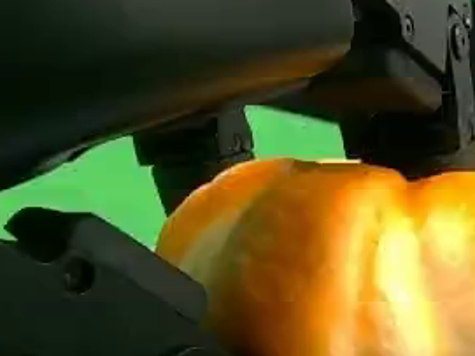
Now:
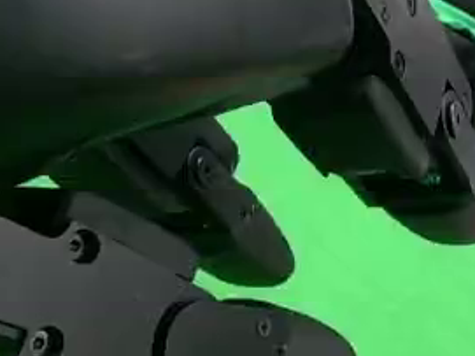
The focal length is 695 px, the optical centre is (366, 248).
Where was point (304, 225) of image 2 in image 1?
out of view
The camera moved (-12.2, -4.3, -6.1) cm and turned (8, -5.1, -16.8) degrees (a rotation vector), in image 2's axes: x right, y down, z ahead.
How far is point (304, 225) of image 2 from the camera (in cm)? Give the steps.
Match in image 1: out of view, so can't triangulate
Estimated depth ≈ 38.1 cm
